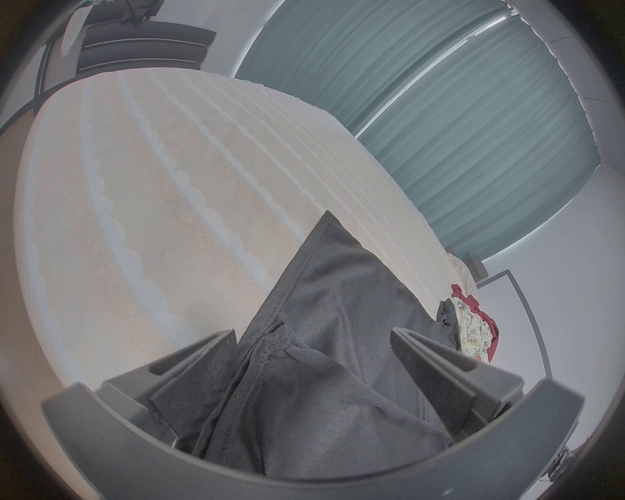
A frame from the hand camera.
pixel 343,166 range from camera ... 0.469 metres
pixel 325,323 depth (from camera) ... 0.155 metres
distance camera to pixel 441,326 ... 0.344 metres
